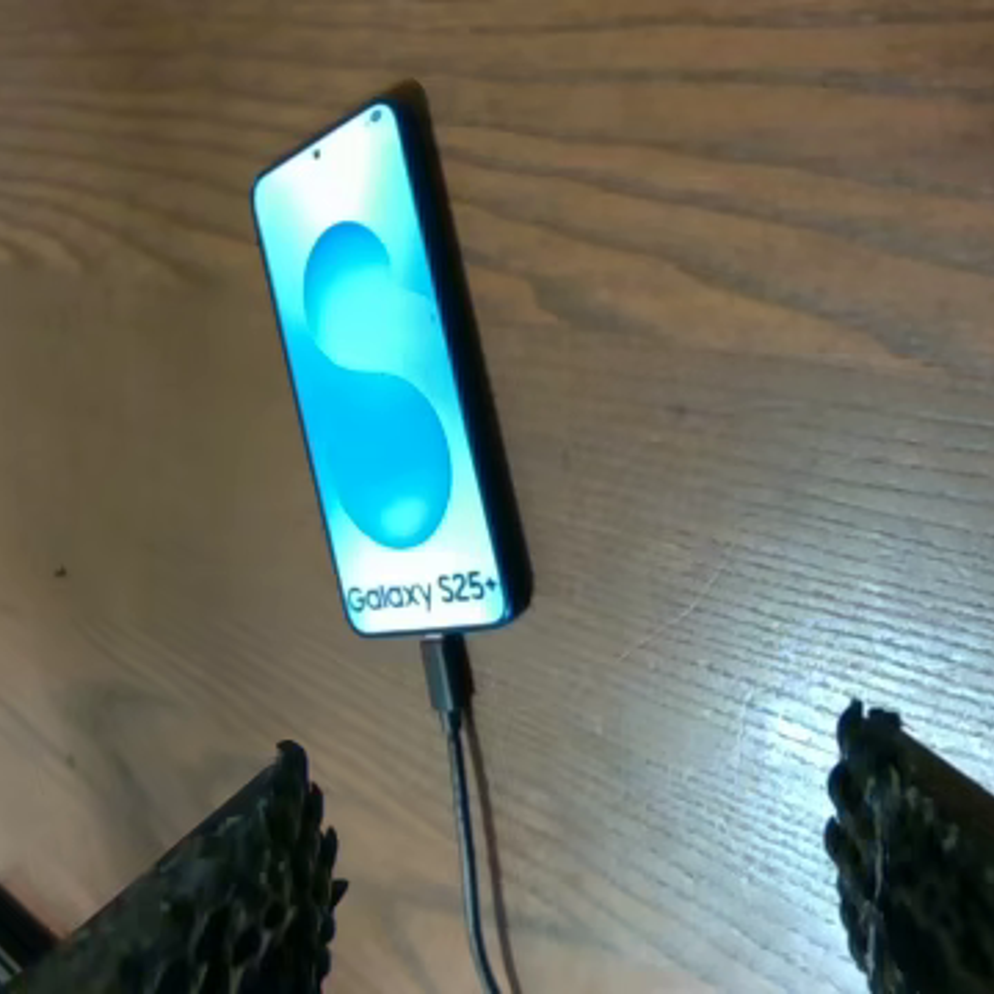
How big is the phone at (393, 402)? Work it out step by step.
True size ≈ 15.7 cm
Endpoints: (332, 125), (445, 631)
Size in pixels = √((445 - 332)² + (631 - 125)²) = 518 px
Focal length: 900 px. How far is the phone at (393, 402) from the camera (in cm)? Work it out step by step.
Distance = focal length · true size / size in pixels = 900 · 15.7 / 518 = 27.3 cm
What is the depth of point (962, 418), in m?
0.187
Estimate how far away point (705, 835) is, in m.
0.241
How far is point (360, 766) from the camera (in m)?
0.321
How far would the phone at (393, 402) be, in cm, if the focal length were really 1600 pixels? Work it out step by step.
Distance = focal length · true size / size in pixels = 1600 · 15.7 / 518 = 48.5 cm
